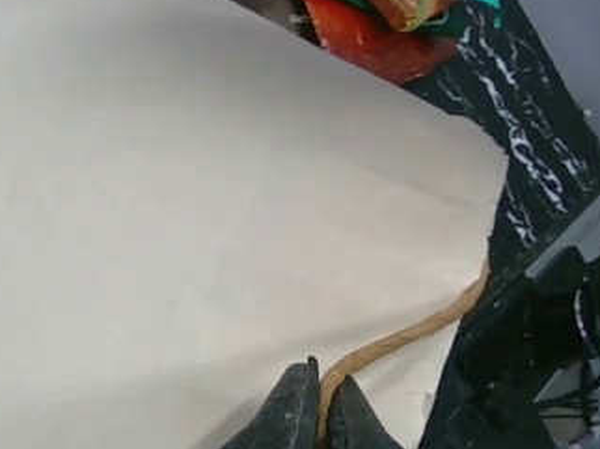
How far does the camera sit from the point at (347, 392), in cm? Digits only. 12.2
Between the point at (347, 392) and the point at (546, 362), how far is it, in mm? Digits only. 504
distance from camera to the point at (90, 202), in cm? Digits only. 24.2
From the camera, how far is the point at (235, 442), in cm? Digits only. 9.9
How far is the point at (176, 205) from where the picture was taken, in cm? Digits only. 25.1
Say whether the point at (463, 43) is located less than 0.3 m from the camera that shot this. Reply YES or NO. NO.
